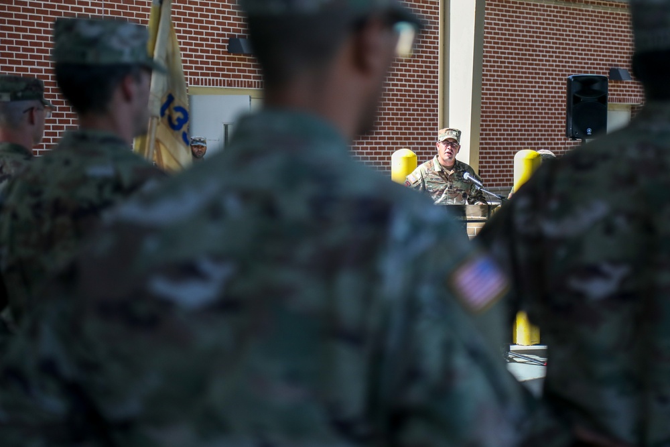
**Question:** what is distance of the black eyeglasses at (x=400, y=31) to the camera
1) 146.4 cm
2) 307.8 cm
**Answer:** 2)

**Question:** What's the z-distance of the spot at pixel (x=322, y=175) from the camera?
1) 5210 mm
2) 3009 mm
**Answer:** 2)

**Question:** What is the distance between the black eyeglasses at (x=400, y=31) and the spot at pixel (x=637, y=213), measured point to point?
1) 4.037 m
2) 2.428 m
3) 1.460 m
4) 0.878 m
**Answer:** 4)

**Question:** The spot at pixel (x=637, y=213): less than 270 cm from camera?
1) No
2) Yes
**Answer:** 1)

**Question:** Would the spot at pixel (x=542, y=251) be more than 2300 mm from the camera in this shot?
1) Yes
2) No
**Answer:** 1)

